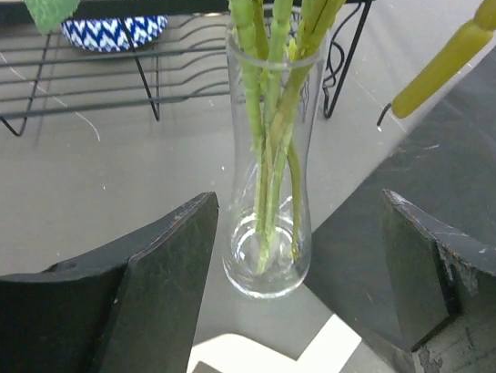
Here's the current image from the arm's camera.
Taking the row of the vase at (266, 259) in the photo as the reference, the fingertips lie above it.
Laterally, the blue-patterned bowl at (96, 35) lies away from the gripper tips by 21.3 cm left.
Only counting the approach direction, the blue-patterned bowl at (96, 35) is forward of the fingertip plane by 25.3 cm.
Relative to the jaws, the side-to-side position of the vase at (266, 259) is 2.0 cm left.
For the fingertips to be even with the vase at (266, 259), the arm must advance 2.1 cm.
